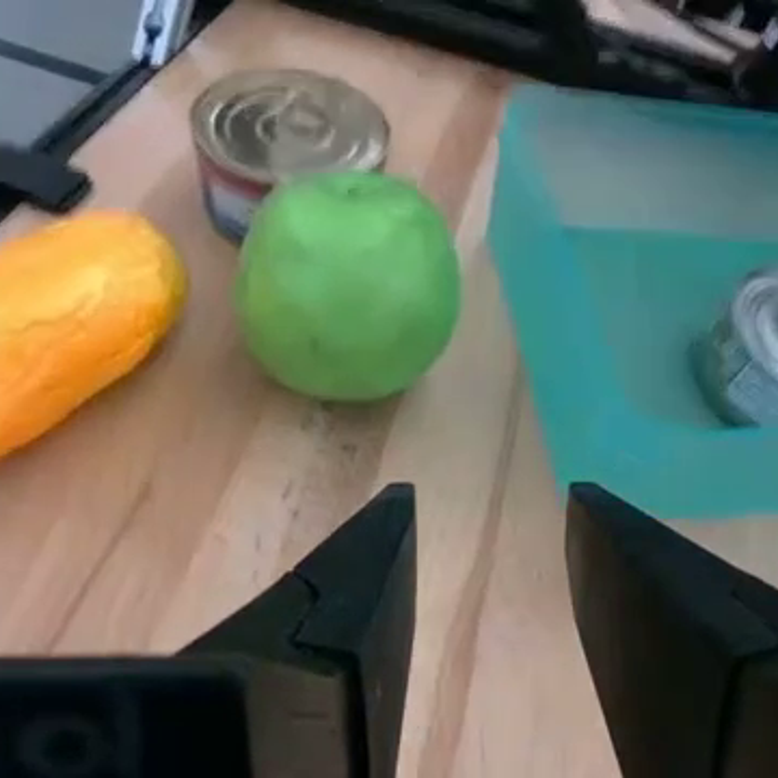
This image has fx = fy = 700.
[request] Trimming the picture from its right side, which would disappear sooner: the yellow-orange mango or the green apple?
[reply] the green apple
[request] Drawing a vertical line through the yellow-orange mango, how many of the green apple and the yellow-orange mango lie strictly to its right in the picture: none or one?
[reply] one
